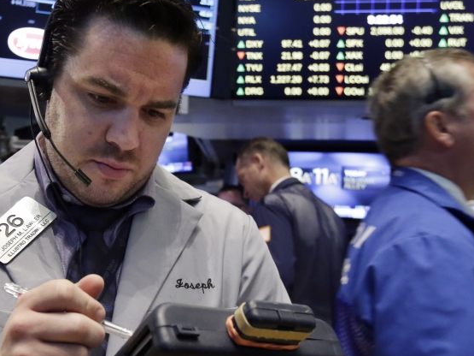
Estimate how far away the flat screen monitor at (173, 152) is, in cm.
471.5
